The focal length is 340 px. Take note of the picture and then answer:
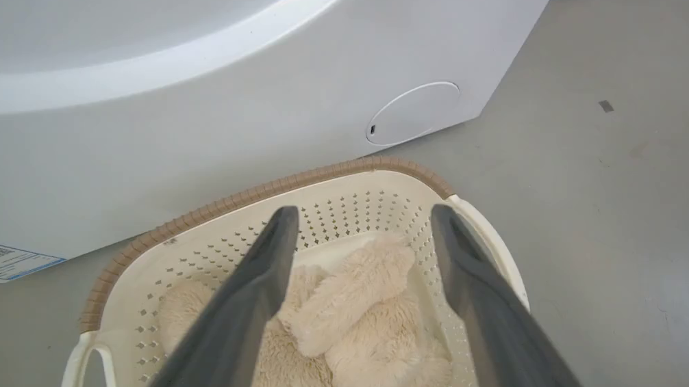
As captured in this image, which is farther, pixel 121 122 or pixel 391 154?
pixel 391 154

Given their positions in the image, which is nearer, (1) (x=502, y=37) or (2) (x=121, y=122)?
(2) (x=121, y=122)

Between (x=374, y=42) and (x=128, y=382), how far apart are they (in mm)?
317

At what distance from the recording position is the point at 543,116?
0.472 m

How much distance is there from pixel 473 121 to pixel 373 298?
0.326m

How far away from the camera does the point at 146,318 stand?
30.0cm

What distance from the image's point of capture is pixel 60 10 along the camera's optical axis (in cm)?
18.1

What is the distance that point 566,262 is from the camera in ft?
1.290

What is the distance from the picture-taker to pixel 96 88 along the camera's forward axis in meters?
0.213

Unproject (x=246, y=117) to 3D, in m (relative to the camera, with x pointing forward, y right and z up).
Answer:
(0.274, -0.078, 0.061)

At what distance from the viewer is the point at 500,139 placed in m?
0.460

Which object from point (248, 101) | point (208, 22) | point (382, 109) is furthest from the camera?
point (382, 109)

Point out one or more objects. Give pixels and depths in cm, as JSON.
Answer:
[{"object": "cream perforated basket", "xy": [361, 207], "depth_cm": 33.4}, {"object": "fluffy cream plush toy", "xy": [355, 330], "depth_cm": 26.5}]

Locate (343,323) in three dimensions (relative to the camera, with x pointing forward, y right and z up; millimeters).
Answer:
(246, -1, -95)

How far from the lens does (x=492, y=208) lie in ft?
1.388

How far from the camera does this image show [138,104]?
0.226 metres

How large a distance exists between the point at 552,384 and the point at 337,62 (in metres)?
0.245

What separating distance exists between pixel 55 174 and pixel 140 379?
0.172 metres
